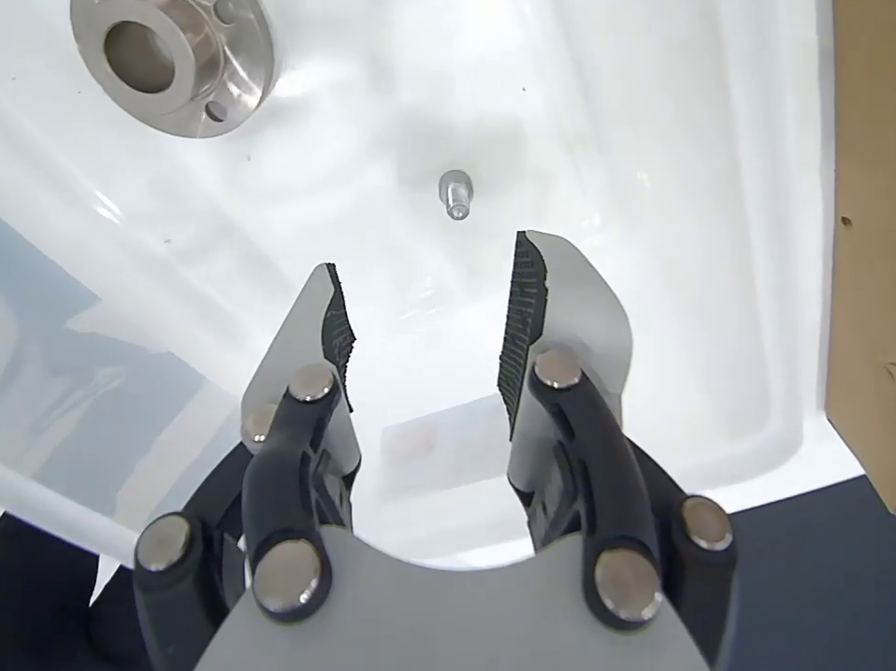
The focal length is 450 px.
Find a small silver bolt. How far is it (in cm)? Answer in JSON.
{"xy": [455, 192], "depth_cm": 16.2}
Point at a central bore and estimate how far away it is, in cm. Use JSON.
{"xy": [140, 57], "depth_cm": 11.9}
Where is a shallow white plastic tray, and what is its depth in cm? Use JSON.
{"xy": [636, 77], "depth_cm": 14.4}
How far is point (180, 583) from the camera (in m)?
0.062
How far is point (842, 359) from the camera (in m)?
0.219
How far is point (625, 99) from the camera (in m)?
0.149
